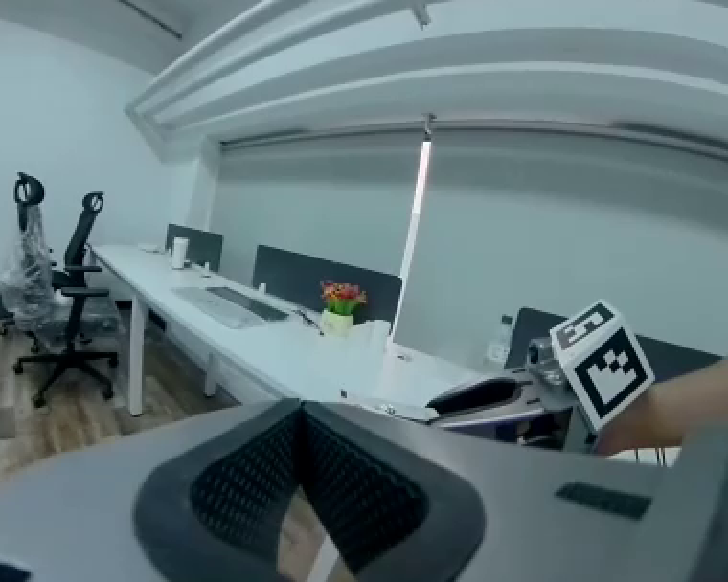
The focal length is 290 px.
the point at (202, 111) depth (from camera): 189.8 cm
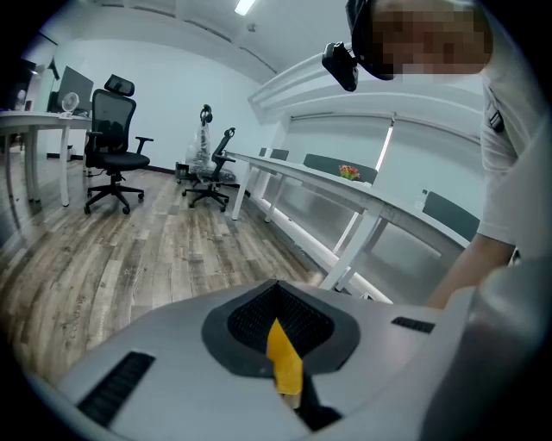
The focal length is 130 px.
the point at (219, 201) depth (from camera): 158.7 cm
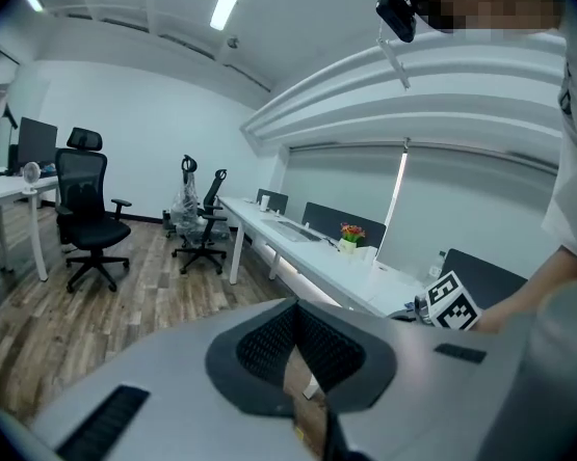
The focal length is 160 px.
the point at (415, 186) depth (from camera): 101.6 cm
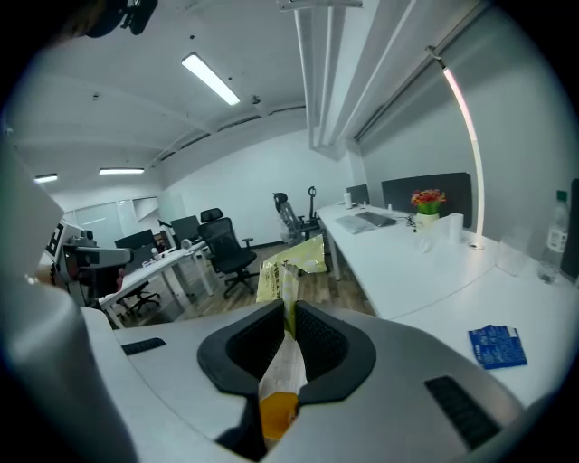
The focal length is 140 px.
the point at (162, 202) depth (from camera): 364.4 cm
